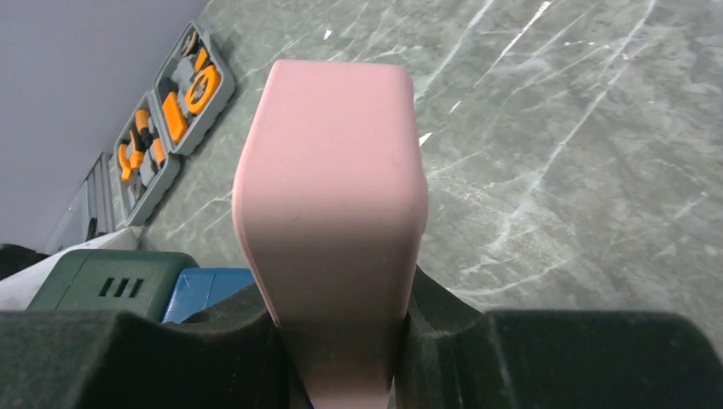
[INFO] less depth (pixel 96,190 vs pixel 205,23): Pixel 205,23
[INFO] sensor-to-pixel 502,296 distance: 20.6 cm
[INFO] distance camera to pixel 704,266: 15.9 cm
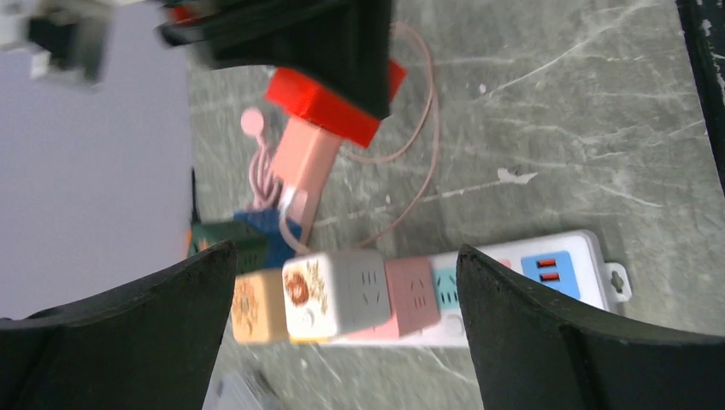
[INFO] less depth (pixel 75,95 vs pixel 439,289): Pixel 439,289
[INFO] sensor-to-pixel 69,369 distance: 6.4 cm
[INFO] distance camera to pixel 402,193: 38.3 cm
